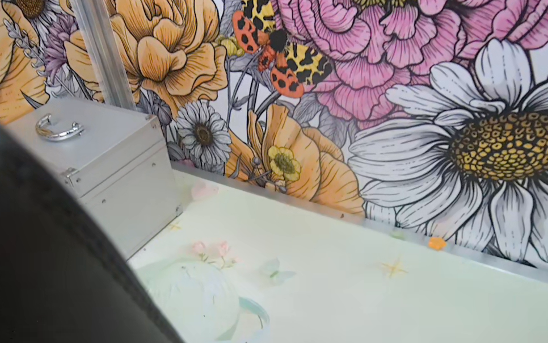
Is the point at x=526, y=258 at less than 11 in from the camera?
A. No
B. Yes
A. No
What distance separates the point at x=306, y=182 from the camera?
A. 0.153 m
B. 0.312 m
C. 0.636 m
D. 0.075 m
C. 0.636 m
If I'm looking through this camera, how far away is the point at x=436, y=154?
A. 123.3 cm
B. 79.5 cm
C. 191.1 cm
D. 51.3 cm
D. 51.3 cm
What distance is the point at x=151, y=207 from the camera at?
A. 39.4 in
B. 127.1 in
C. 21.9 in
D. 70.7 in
C. 21.9 in
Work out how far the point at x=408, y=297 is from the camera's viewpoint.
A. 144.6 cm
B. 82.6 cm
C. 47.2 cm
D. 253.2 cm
C. 47.2 cm
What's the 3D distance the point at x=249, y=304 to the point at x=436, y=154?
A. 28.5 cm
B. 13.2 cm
A. 28.5 cm
